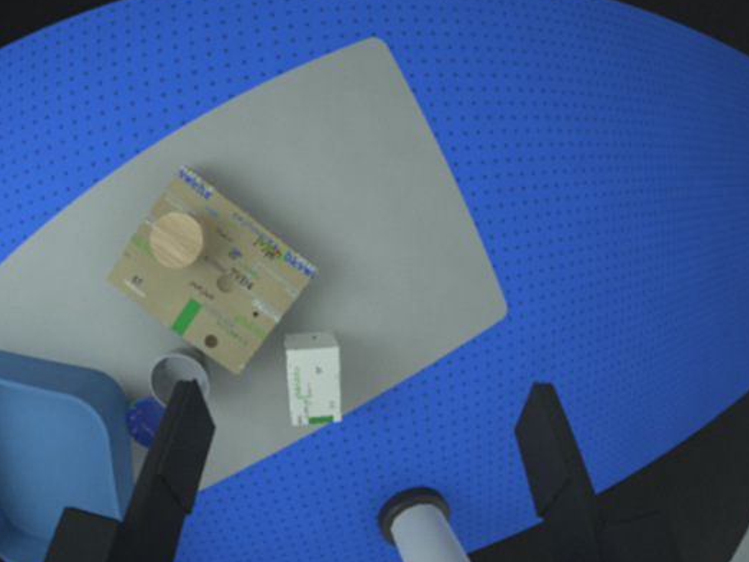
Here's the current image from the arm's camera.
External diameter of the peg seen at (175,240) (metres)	0.04
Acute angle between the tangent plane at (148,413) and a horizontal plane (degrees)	1
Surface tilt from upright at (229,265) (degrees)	90
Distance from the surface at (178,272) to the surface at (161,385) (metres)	0.11
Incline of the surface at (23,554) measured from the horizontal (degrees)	90
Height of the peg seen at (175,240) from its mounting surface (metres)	0.02
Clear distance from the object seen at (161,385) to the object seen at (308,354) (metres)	0.07
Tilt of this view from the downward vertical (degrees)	17
